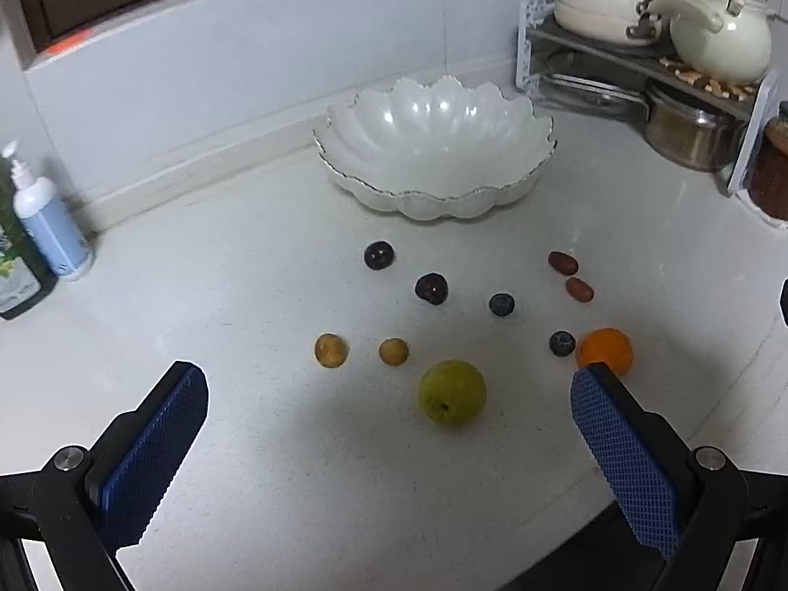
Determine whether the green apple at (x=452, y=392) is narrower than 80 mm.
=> Yes
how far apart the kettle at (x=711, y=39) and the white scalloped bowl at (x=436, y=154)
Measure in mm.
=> Between the kettle at (x=711, y=39) and the white scalloped bowl at (x=436, y=154), the distance is 409 mm.
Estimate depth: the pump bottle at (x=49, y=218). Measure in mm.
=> The range from the camera to the pump bottle at (x=49, y=218) is 397 mm.
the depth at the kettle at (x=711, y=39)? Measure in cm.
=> In camera coordinates, the kettle at (x=711, y=39) has a depth of 40.8 cm.
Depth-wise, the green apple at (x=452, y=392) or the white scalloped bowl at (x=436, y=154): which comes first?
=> Weighing the green apple at (x=452, y=392) against the white scalloped bowl at (x=436, y=154) for camera distance, the nearer is the green apple.
